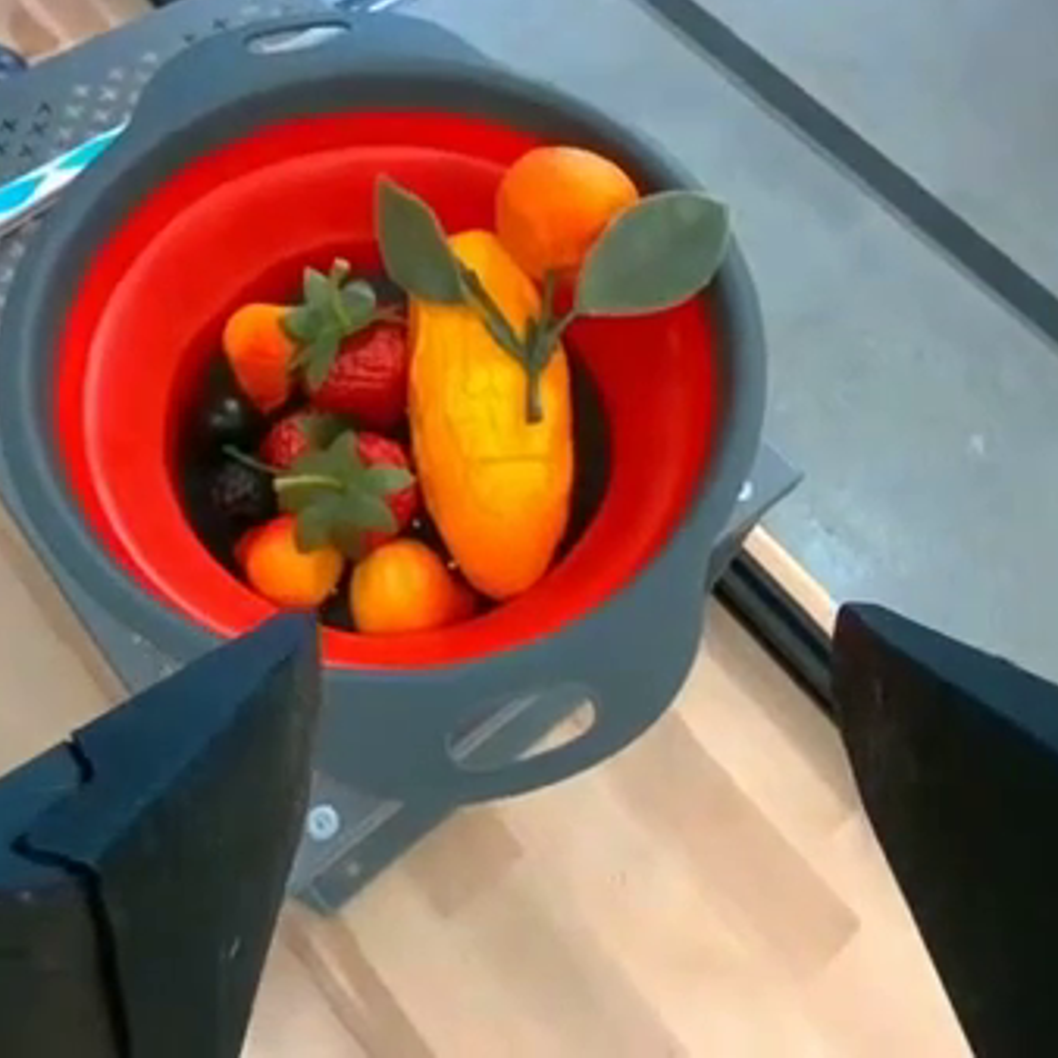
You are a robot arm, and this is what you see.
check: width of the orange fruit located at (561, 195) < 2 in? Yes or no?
Yes

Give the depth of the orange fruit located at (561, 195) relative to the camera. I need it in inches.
Approximately 11.1 in.

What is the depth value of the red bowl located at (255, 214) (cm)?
Estimated at 32.1 cm.

